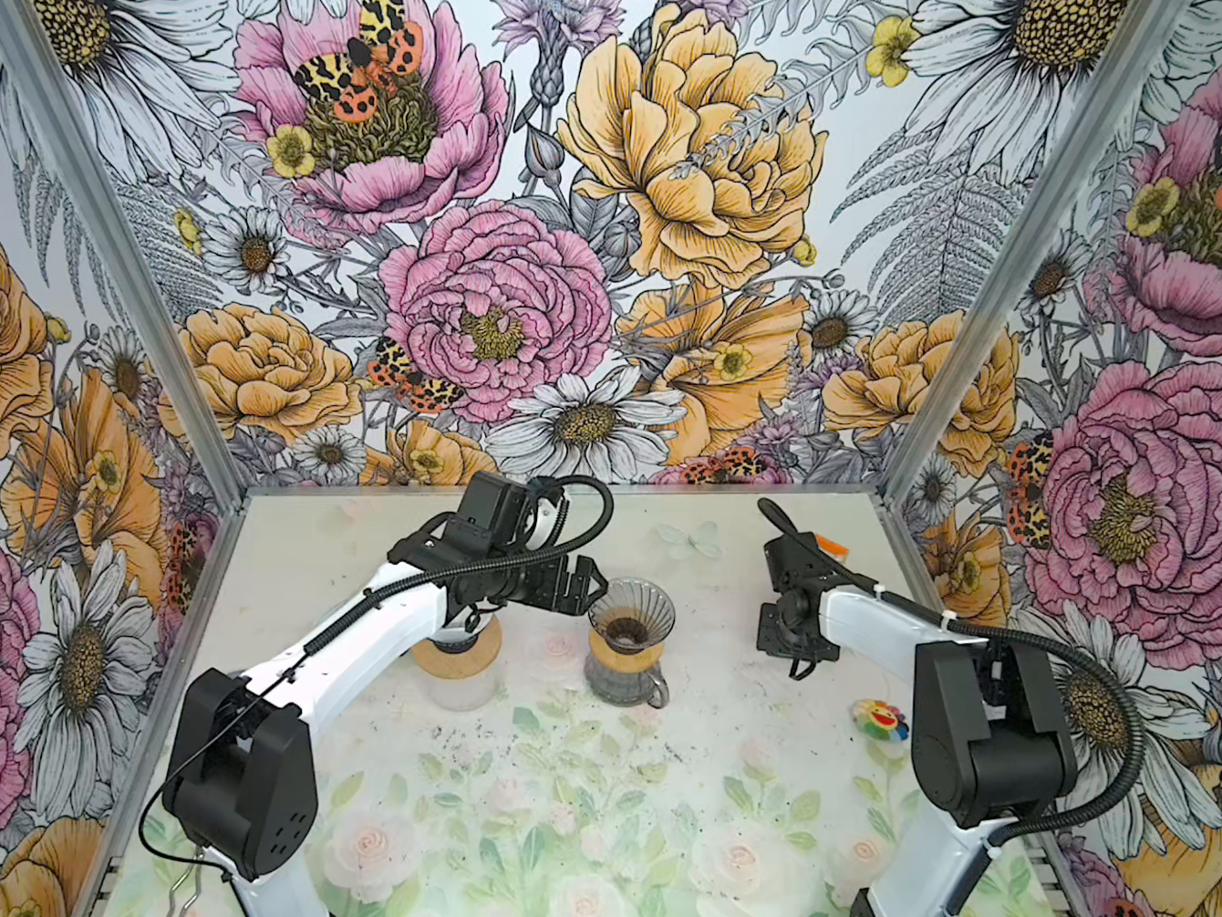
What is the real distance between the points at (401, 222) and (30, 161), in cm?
41.4
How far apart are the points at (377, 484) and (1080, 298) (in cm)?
106.6
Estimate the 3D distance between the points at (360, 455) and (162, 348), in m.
0.34
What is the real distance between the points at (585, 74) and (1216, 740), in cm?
97.0
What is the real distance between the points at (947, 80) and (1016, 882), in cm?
94.2
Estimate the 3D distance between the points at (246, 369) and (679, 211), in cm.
68.7
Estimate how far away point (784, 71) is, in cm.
79.8
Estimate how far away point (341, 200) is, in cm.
89.6
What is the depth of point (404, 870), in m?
0.83
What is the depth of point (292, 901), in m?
0.59
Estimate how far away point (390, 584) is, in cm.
57.9
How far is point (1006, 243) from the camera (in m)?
0.94
